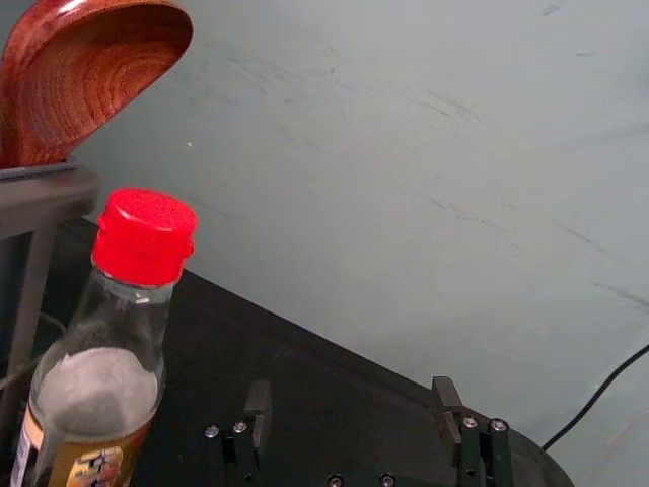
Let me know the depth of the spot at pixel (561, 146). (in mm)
Around 593 millimeters
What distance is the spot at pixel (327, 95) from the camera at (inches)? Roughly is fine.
Around 25 inches
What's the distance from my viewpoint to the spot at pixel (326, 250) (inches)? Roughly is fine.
Around 28 inches
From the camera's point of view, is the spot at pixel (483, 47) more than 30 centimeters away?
Yep
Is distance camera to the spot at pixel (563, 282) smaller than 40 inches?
Yep
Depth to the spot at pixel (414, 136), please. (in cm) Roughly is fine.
Around 62 centimeters
